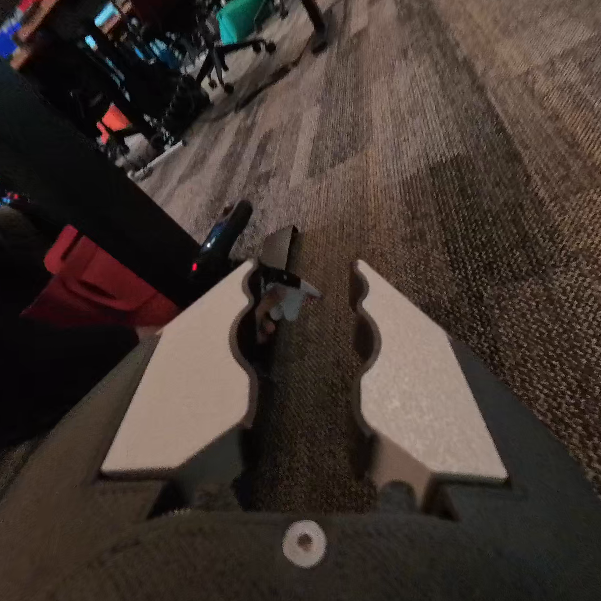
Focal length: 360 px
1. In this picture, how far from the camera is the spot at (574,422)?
34.1 cm.
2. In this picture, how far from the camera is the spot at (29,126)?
37.6 cm.
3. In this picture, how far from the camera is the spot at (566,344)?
38.4 cm.
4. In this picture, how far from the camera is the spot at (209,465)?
6.7 cm.
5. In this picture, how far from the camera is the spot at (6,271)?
87.5 cm.
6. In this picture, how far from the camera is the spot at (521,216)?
51.0 cm.
